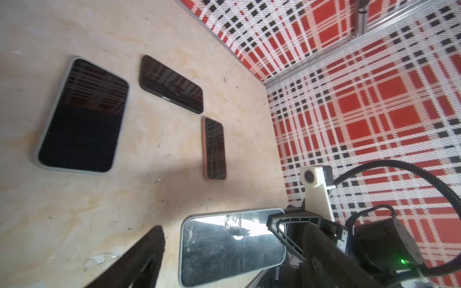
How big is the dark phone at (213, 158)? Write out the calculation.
Actual size ≈ 14.5 cm
Opposite edges: (212, 120), (215, 179)
Apparent size = √((215 − 212)² + (179 − 120)²) = 59 px
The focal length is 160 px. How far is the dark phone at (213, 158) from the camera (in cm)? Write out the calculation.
Depth = focal length × actual size / apparent size = 160 × 14.5 / 59 = 39.3 cm
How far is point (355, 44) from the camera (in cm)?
70.9
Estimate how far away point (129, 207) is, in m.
0.239
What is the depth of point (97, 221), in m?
0.207
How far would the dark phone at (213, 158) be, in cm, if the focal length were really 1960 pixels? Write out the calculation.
Depth = focal length × actual size / apparent size = 1960 × 14.5 / 59 = 481.7 cm
